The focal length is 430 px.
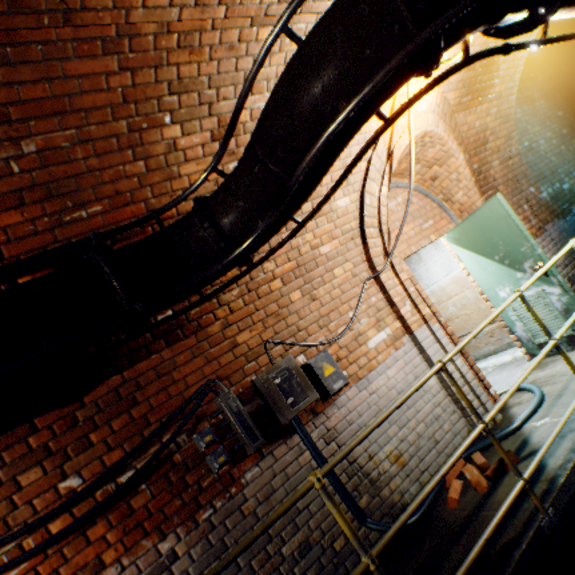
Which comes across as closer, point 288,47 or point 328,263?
point 288,47

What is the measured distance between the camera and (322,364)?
3910mm

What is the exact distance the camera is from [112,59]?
2.61 metres

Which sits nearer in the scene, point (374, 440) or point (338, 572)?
point (338, 572)

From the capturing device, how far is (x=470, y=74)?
5.51m

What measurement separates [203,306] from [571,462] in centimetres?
314

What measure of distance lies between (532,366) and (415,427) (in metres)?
1.44

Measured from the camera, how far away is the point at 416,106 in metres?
4.90

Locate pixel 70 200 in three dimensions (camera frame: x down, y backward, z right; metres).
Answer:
(-0.53, -2.87, -1.38)

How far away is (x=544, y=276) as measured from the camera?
194 inches

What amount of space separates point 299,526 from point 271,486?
0.40m

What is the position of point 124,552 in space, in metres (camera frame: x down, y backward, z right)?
(1.85, -2.87, -1.12)

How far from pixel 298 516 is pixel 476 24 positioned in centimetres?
350

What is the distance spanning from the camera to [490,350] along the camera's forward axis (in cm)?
647

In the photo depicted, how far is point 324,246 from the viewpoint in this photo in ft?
14.6

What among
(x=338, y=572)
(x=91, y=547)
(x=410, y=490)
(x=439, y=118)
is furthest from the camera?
(x=439, y=118)

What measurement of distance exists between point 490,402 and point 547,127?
21.3 ft

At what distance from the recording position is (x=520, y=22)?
7.44 ft

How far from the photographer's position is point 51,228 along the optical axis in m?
2.85

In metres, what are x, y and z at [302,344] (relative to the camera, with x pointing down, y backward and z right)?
(0.56, -4.01, 0.15)

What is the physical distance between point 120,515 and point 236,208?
2.27 meters

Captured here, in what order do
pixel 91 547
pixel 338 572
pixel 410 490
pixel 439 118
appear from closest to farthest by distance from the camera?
pixel 91 547, pixel 338 572, pixel 410 490, pixel 439 118

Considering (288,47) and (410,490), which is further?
(410,490)
